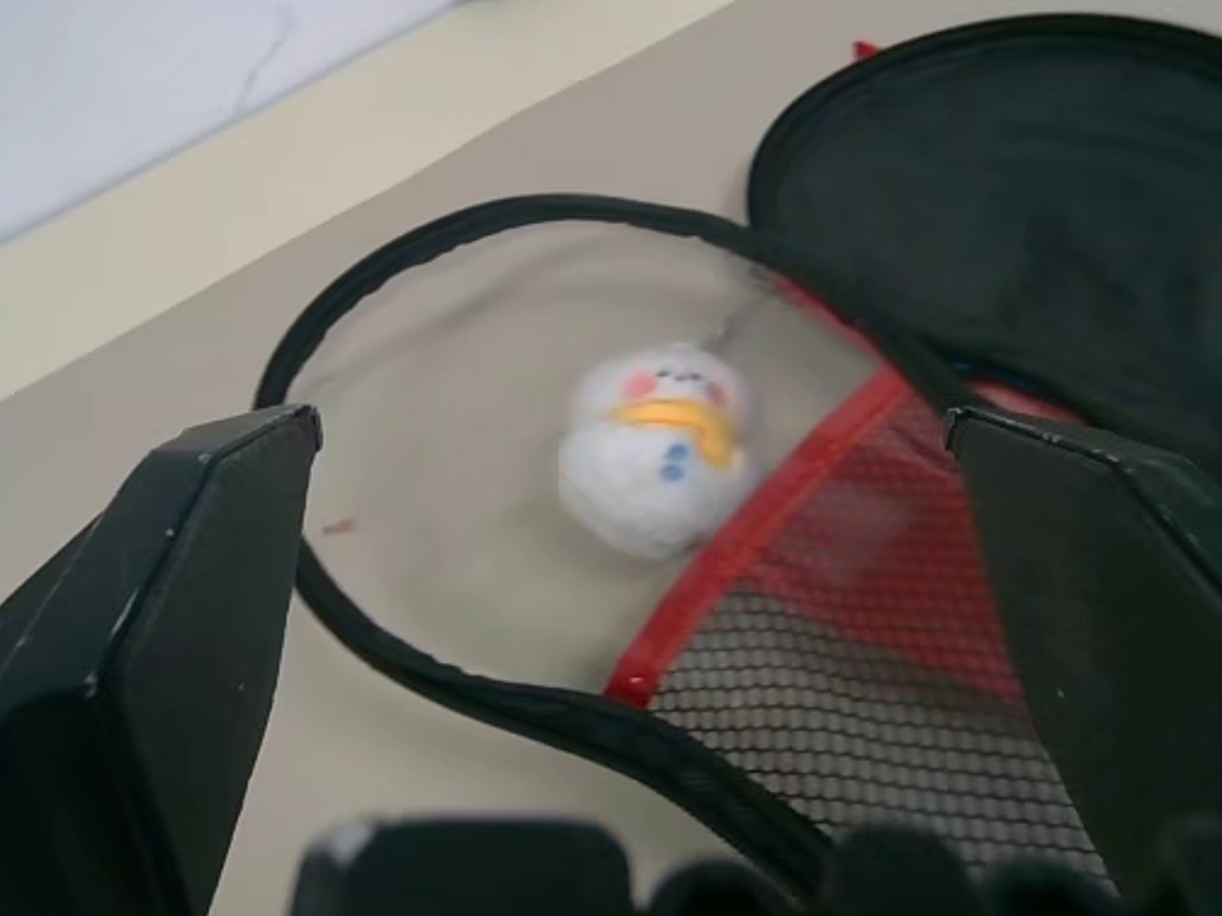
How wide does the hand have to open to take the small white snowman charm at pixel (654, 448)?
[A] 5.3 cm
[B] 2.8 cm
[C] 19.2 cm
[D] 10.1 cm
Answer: [A]
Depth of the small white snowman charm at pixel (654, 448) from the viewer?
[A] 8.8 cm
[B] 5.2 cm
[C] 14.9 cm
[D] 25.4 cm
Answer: [D]
